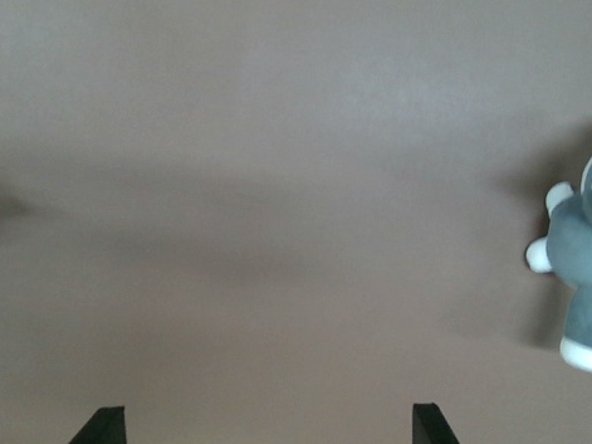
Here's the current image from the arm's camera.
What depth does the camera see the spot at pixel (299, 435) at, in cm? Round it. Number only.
67
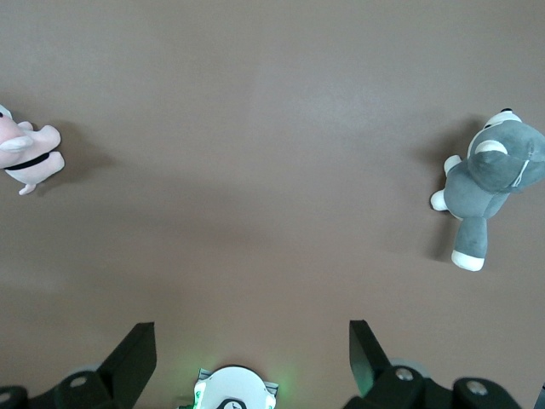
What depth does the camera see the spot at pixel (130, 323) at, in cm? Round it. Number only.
73
